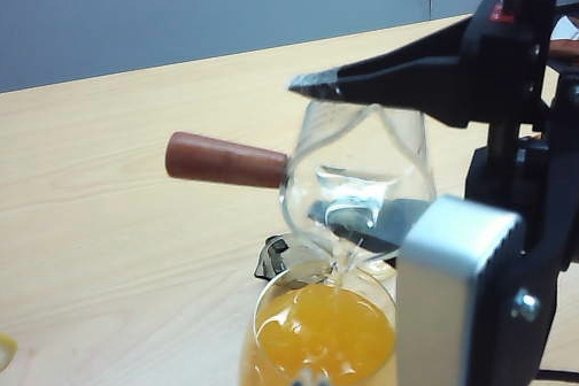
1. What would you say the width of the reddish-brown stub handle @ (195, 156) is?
1.6 cm
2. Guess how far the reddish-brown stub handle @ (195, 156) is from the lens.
20.3 cm
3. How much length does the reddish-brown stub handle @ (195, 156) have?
4.5 cm
